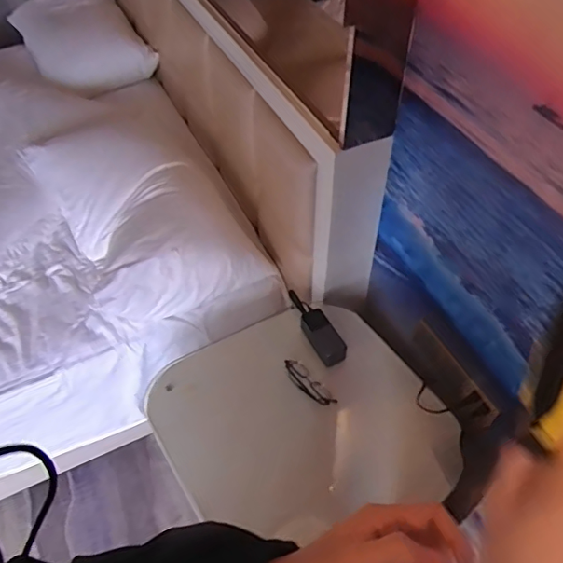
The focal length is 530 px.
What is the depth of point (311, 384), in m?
1.15
